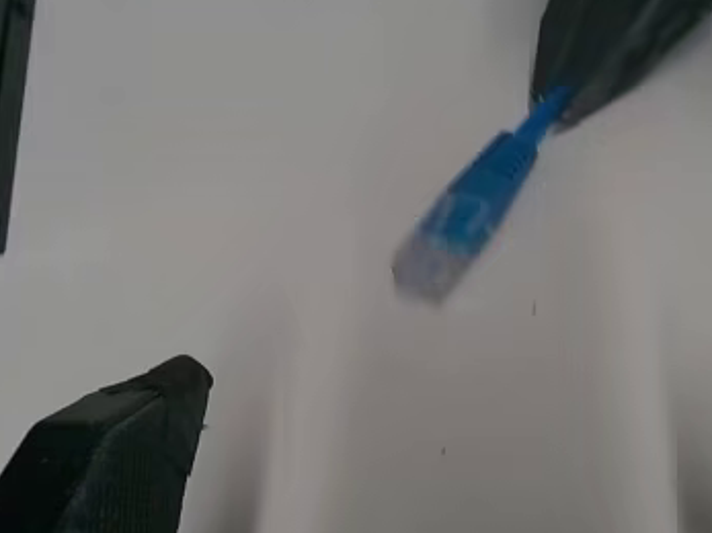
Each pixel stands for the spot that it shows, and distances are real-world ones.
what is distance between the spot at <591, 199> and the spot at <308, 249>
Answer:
About 6.0 centimetres apart.
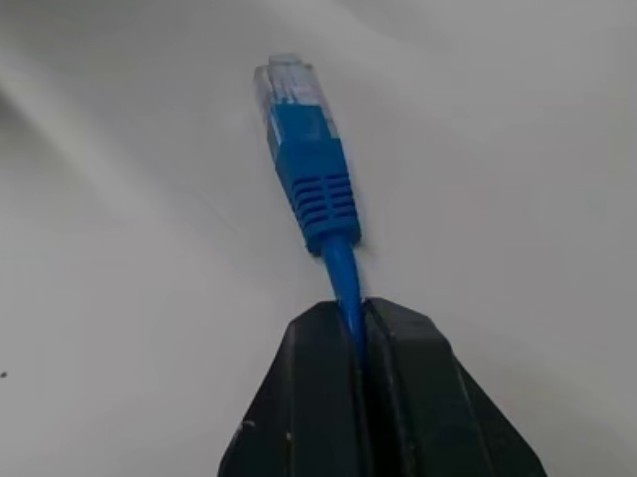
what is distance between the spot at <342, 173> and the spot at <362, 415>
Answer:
About 5.3 centimetres apart.
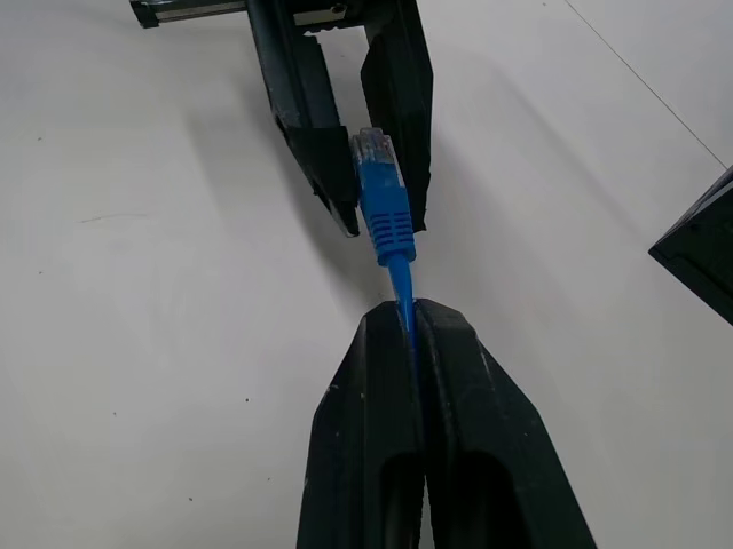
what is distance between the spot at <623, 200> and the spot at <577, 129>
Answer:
About 5.0 centimetres apart.
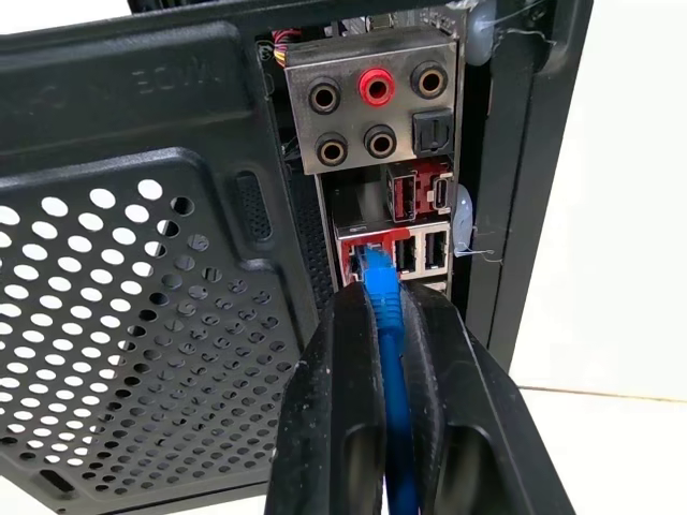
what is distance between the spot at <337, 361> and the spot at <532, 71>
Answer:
About 7.0 centimetres apart.
